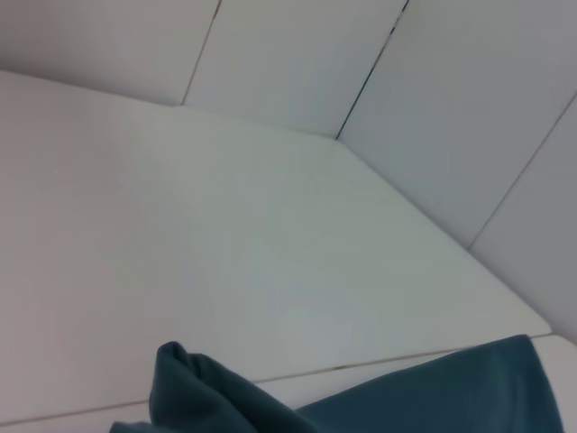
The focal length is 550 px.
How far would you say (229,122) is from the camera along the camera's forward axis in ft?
3.292

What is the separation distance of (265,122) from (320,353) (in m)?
0.642

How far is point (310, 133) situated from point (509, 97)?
1.311 feet

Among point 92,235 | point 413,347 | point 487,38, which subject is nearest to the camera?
point 92,235

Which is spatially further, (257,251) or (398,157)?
(398,157)

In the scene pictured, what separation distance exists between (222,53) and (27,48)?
0.307 m

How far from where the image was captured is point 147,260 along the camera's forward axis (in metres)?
0.539

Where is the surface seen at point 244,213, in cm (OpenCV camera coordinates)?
(-5.0, -0.9, 72.0)

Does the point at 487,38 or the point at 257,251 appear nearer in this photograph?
the point at 257,251

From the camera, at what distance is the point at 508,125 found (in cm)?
93.2

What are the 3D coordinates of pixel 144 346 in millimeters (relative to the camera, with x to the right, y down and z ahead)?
(-110, 101, 440)

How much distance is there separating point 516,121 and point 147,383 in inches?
30.05

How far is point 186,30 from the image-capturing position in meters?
0.885

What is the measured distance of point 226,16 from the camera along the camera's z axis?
2.984 feet

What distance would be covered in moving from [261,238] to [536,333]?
43.4 centimetres

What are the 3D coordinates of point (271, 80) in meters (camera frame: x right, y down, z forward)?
(-0.021, -0.262, 1.034)

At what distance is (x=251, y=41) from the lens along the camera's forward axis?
0.962 m

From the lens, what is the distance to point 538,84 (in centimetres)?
89.8

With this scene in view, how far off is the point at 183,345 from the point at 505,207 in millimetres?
663

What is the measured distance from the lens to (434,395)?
54.8 centimetres

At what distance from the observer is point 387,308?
2.194 ft

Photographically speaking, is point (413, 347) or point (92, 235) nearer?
point (92, 235)

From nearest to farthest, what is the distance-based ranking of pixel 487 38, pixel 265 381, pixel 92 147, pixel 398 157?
pixel 265 381
pixel 92 147
pixel 487 38
pixel 398 157
